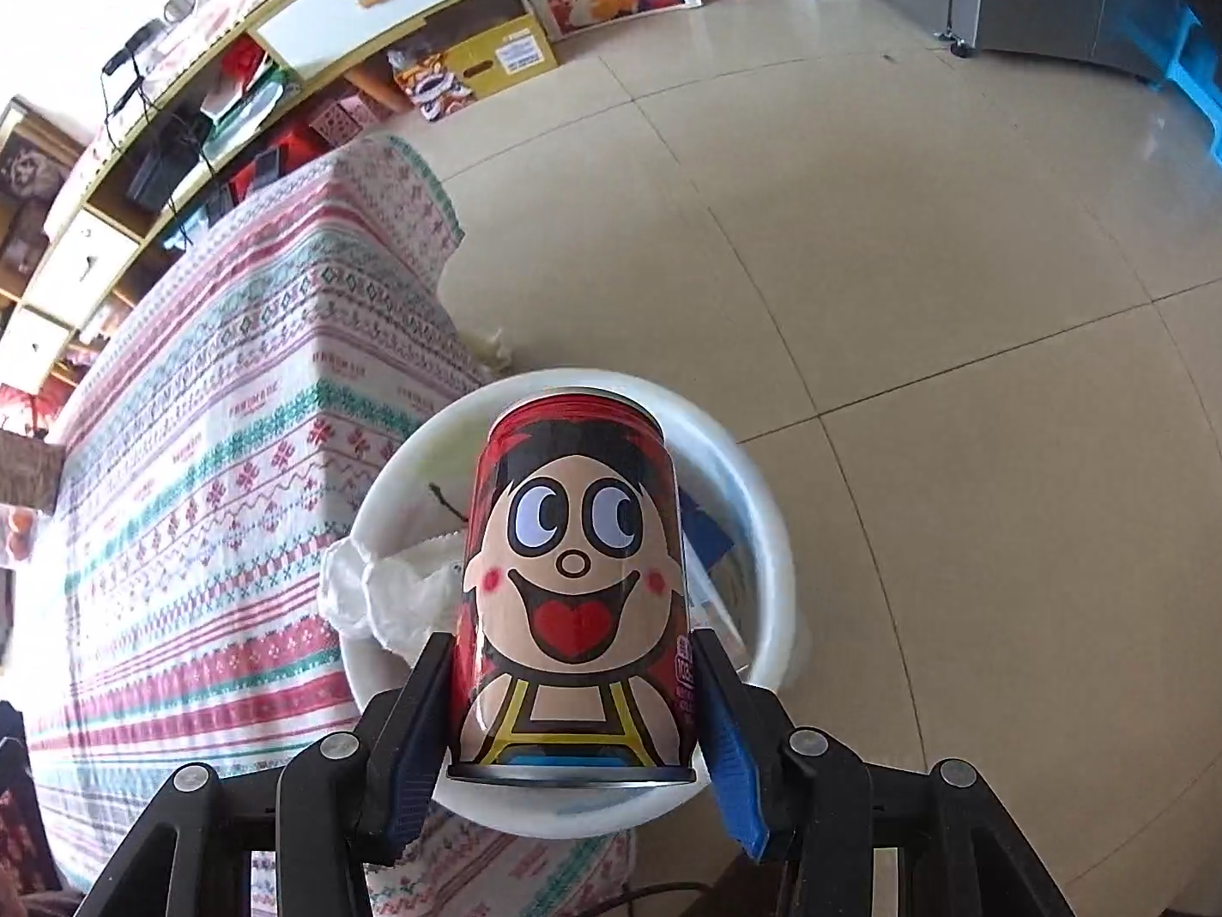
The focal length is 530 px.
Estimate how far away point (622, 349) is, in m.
0.57
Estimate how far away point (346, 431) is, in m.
0.27
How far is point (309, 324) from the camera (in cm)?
28.7
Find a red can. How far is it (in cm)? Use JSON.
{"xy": [572, 685], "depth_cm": 8.7}
